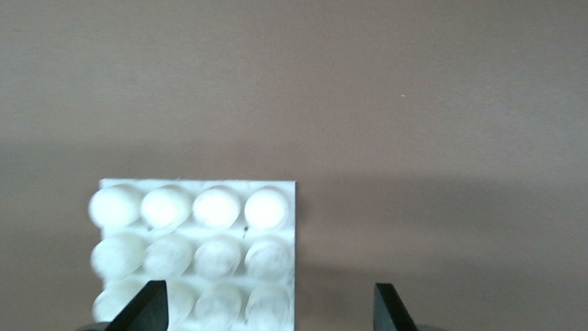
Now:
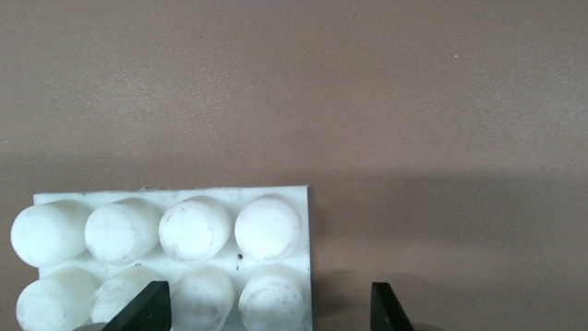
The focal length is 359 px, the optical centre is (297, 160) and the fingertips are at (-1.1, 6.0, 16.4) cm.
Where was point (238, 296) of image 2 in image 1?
[244, 254]
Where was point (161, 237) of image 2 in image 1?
[194, 212]
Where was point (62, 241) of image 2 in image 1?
[125, 213]
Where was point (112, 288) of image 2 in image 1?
[158, 246]
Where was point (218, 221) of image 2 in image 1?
[233, 203]
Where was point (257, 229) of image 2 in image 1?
[259, 209]
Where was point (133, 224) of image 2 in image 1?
[175, 203]
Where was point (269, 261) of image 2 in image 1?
[267, 231]
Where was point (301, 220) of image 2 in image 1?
[290, 205]
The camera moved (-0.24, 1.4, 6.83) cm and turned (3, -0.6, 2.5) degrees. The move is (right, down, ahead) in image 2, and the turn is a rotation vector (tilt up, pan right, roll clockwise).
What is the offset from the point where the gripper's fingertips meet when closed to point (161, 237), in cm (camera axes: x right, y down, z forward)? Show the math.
In image 1: (194, 212)
Lens distortion: small
Corrected for the turn = (194, 212) rotated by (-3, 0.6, -2.5) degrees = (200, 236)
Parallax in x = 200 - 161 = 39 px
Pixels from centre = 200 - 297 = -97 px
Depth = (focal length · move right - pixels from centre · move ahead) / parallax = (359 · (-0.24) - (-97) · 6.83) / 39 = (-86.16 - (-662.51)) / 39 = 576.35 / 39 = 14.8 cm
Right of the camera = (x - centre x) · depth / focal length = (161 - 297) · 14.8 / 359 = -5.6 cm
Down from the camera = (y - centre y) · depth / focal length = (237 - 160) · 14.8 / 359 = 3.2 cm
Offset = (right, down, depth) - fingertips = (-5.6, 3.2, 14.8) - (-1.1, 6.0, 16.4) = (-4.5, -2.8, -1.6) cm
Between the fingers? no
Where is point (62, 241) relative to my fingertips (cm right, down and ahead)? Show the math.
In image 1: (125, 213)
Lens distortion: small
Corrected for the turn = (125, 213) rotated by (-3, 0.6, -2.5) degrees = (131, 239)
Parallax in x = 131 - 62 = 69 px
Pixels from centre = 131 - 297 = -166 px
Depth = (focal length · move right - pixels from centre · move ahead) / parallax = (359 · (-0.24) - (-166) · 6.83) / 69 = (-86.16 - (-1133.78)) / 69 = 1047.62 / 69 = 15.2 cm
Right of the camera = (x - centre x) · depth / focal length = (62 - 297) · 15.2 / 359 = -9.9 cm
Down from the camera = (y - centre y) · depth / focal length = (241 - 160) · 15.2 / 359 = 3.4 cm
Offset = (right, down, depth) - fingertips = (-9.9, 3.4, 15.2) - (-1.1, 6.0, 16.4) = (-8.8, -2.6, -1.2) cm
Between the fingers? no
